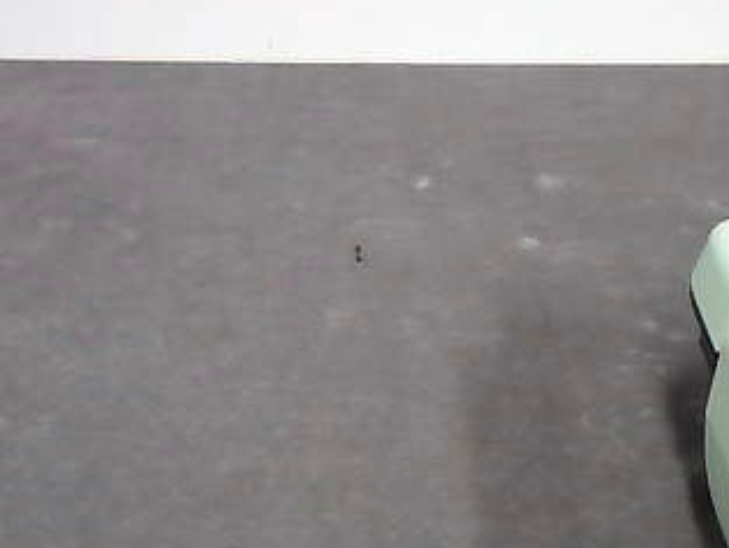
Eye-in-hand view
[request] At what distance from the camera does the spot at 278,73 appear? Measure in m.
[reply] 0.70 m
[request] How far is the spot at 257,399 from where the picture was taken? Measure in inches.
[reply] 14 in
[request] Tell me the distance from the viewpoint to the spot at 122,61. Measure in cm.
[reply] 71 cm
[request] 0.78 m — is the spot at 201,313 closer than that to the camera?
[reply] yes
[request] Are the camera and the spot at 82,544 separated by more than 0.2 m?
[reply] yes
